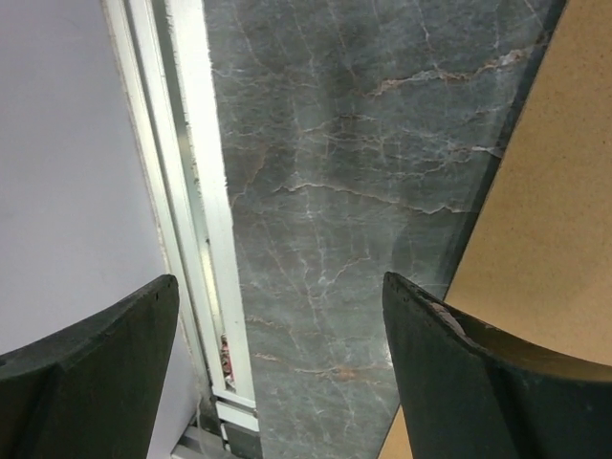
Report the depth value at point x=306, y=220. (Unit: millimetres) The depth is 159 mm.
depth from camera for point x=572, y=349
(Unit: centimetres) I'd estimate 14.6 cm.
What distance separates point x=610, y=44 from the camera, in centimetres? That's 9.9 cm.
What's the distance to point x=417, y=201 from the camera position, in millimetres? 139 mm from the camera.
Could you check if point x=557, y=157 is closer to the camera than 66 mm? No.
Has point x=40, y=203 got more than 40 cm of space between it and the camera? No.
